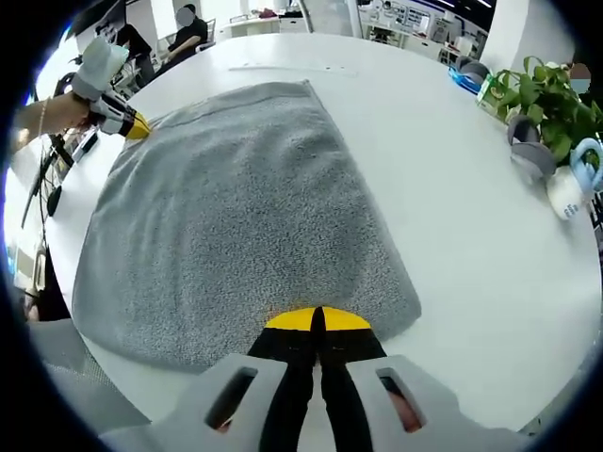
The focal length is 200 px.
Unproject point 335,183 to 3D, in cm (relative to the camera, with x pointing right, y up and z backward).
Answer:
(1.9, 3.1, -16.0)

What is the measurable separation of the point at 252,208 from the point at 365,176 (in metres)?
0.102

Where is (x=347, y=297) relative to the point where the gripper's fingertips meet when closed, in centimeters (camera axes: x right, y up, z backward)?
(1.1, 0.7, 0.7)

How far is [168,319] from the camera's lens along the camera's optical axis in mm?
107

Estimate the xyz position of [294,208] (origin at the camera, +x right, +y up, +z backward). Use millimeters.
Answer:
(-13, 9, -148)

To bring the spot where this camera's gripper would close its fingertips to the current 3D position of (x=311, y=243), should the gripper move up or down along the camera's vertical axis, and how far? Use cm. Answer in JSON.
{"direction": "up", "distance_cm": 4.0}

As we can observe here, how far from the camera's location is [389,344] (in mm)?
108

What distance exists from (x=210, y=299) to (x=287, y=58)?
50.2 centimetres

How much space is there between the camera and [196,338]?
104 mm

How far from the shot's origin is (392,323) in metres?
0.112

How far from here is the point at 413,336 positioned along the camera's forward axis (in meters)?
0.110

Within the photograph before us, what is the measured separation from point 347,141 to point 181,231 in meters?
0.181

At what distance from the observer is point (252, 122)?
20.3 cm

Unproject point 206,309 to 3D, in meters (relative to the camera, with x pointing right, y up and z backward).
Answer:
(-0.072, -0.061, -0.114)

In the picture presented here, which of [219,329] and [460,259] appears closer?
[219,329]

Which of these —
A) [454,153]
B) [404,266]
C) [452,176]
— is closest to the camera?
[404,266]

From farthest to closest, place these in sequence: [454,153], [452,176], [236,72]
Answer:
1. [236,72]
2. [454,153]
3. [452,176]

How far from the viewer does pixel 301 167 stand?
16.7 cm

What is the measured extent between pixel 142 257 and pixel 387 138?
0.914 feet

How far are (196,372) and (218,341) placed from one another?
0.034m

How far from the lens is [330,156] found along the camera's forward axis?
0.578 feet

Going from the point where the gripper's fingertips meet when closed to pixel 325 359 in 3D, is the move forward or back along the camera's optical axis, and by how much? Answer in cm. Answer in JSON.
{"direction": "back", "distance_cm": 6.3}

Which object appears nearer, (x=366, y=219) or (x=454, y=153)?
(x=366, y=219)

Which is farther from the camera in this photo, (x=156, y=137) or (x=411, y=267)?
(x=156, y=137)

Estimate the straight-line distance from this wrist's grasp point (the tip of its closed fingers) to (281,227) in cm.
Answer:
6.2

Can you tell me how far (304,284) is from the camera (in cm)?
12.4

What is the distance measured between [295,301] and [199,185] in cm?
13.2
